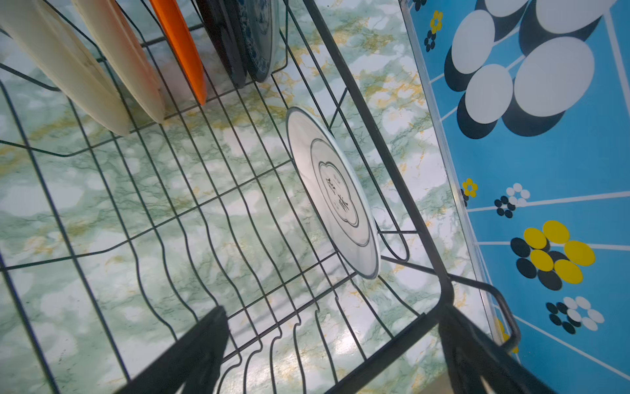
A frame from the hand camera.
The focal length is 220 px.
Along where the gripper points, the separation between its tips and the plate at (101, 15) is 150 millimetres.
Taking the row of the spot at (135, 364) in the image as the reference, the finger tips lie above it.
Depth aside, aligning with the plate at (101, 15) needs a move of 181 millimetres to the left and 127 millimetres up.
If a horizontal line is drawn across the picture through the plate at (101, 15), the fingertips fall below it.
